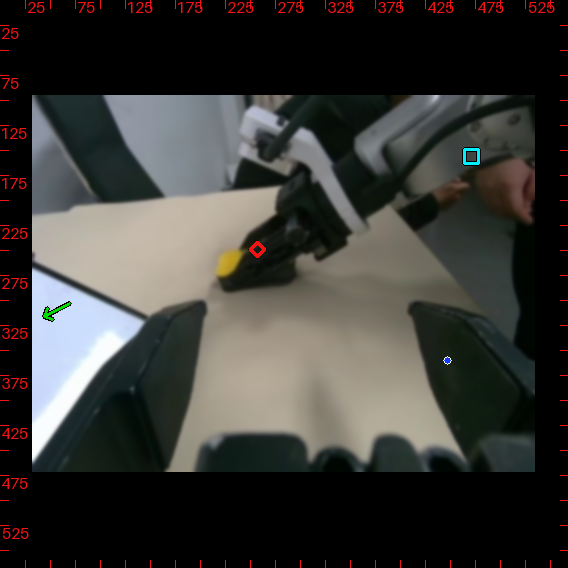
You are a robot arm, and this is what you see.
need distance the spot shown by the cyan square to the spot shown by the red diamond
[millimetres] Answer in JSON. {"value_mm": 164}
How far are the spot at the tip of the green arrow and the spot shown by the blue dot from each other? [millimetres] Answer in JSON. {"value_mm": 188}
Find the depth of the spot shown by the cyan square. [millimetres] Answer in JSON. {"value_mm": 196}
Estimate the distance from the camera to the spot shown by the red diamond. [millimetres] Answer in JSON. {"value_mm": 256}
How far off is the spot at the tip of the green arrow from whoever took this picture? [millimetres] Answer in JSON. {"value_mm": 161}
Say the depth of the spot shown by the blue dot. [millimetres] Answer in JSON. {"value_mm": 79}
